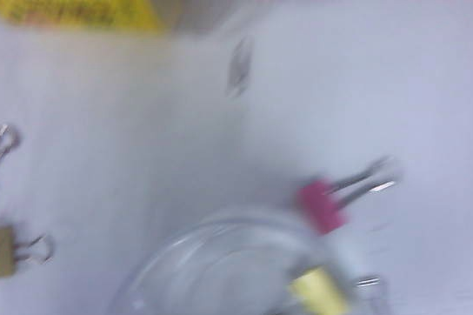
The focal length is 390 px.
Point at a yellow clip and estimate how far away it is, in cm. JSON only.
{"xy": [322, 297], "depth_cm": 19.3}
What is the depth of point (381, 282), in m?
0.198
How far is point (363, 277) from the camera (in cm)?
19.8
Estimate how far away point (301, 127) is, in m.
0.206
